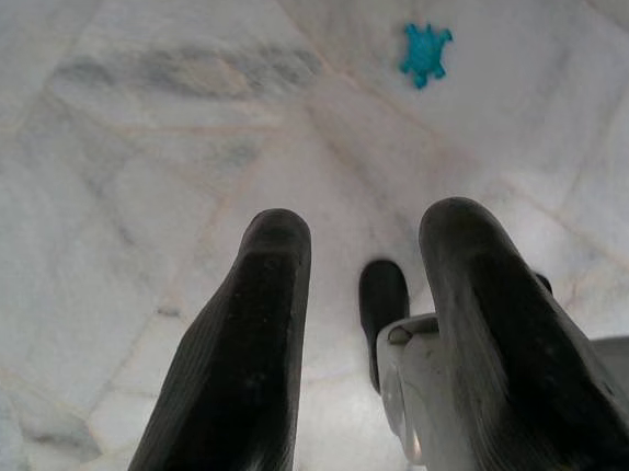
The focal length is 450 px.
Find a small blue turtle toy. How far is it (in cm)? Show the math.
Location: (425, 46)
Opposite edges: (421, 88), (429, 24)
Size in pixels = √((429 - 421)² + (88 - 24)²) = 64 px
True size ≈ 9.2 cm
Distance = focal length · true size / size in pixels = 450 · 9.2 / 64 = 64.7 cm
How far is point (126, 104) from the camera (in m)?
0.642
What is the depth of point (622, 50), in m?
0.647
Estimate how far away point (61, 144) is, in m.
0.644
